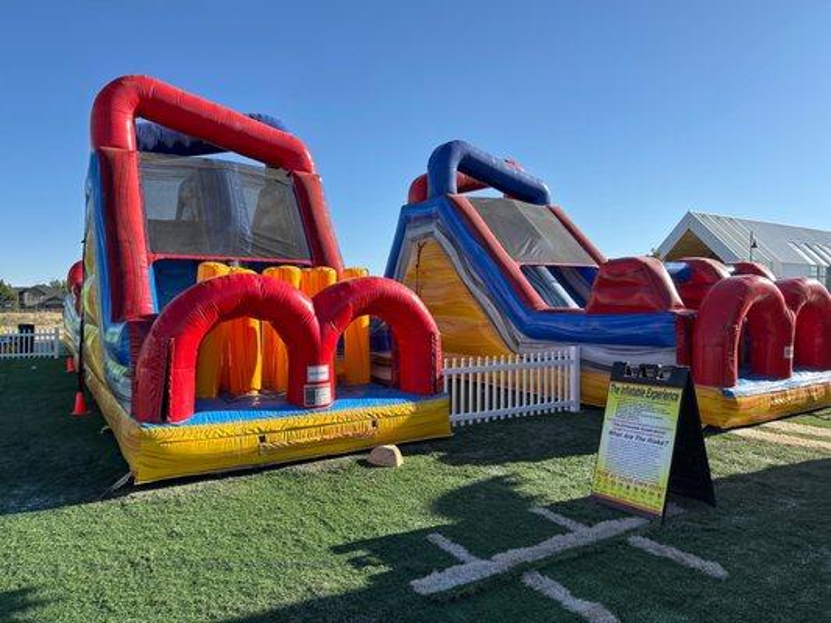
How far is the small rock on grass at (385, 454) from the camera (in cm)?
491.8
